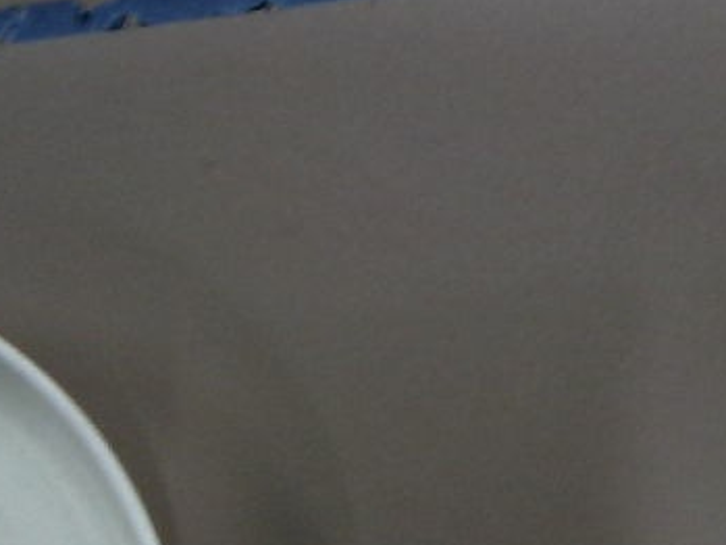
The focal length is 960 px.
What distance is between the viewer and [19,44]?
0.840ft

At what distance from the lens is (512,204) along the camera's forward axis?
23.6 cm

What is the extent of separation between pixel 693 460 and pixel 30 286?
17.3 centimetres

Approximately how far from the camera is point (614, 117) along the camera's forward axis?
23.1 cm

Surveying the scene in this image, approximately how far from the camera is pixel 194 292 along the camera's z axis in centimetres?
25.0

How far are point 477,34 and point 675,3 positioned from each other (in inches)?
1.92

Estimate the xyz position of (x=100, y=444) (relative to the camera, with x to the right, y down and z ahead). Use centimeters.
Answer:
(-6.1, 4.0, 23.1)

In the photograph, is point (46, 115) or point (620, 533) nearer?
point (620, 533)

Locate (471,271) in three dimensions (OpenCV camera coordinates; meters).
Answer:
(0.027, 0.000, 0.238)

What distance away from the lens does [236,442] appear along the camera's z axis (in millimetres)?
249

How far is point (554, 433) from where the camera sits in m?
0.24

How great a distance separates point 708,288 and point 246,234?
11.5 cm

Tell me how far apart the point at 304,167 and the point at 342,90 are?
2.2 centimetres

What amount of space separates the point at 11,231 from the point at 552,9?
151mm

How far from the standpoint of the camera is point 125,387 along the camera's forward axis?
0.25 metres

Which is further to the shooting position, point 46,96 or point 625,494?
point 46,96

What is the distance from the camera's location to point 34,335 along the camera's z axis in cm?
25.7

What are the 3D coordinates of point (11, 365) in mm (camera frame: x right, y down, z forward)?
(-82, 21, 233)

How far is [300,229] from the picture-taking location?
0.803ft

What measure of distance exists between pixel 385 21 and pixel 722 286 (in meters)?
0.10
